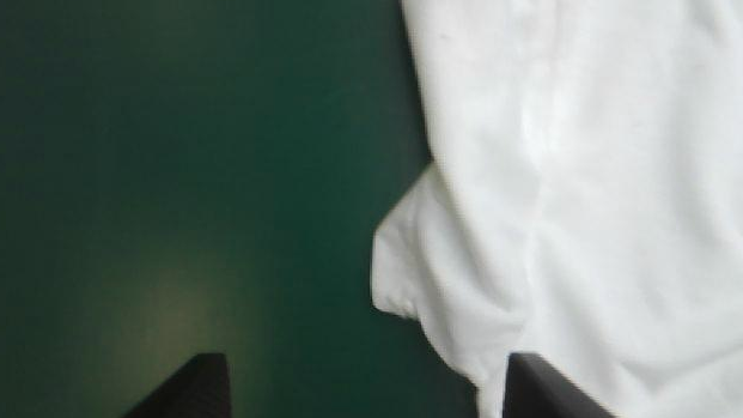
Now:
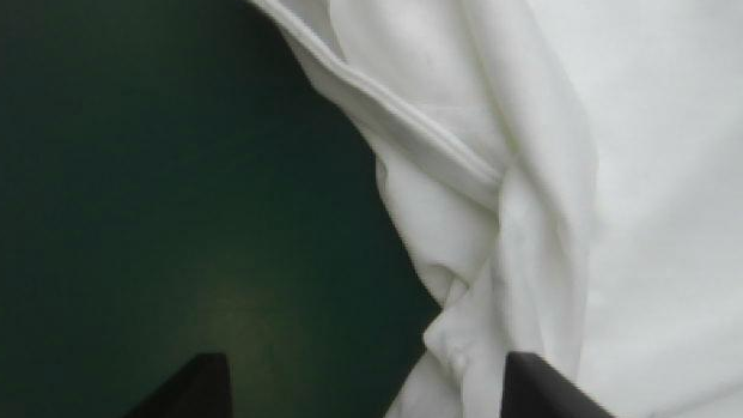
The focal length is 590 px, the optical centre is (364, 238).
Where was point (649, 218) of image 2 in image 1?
out of view
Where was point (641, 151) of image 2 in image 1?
out of view
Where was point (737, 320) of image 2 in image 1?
out of view
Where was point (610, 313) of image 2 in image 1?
out of view
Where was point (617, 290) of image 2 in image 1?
out of view
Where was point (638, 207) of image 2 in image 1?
out of view
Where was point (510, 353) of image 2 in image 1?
on the gripper
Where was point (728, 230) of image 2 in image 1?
out of view
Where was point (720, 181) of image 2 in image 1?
out of view
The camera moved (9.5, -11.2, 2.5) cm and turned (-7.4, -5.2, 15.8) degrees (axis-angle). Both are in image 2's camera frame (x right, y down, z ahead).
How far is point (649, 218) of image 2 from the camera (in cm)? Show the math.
Same point in image 1: out of view, so can't triangulate
Depth ≈ 19.4 cm
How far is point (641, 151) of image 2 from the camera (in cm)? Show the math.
Same point in image 1: out of view, so can't triangulate
Depth ≈ 19.1 cm
